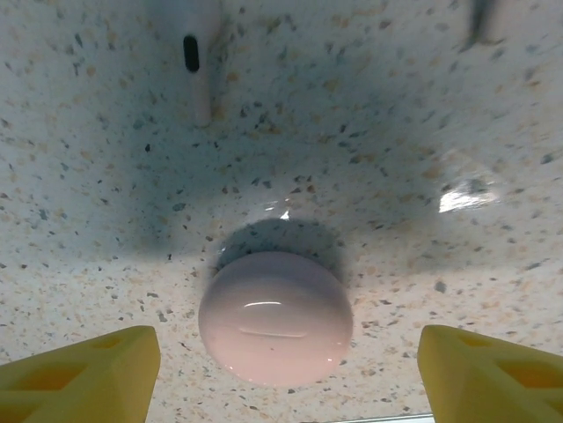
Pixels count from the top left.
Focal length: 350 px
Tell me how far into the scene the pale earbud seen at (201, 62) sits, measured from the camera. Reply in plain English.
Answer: The depth is 7.9 cm.
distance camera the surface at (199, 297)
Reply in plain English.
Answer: It's 12.4 cm away.
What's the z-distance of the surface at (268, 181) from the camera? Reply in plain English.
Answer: Depth: 10.3 cm.
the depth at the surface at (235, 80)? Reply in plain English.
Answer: 9.1 cm or so.
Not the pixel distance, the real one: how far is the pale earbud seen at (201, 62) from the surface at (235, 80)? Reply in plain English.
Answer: Roughly 1.4 cm.
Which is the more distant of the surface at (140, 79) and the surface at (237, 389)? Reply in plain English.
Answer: The surface at (237, 389) lies farther out.
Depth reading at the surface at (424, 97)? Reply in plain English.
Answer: I'd estimate 9.0 cm.
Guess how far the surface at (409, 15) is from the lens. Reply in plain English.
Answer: It's 8.2 cm away.
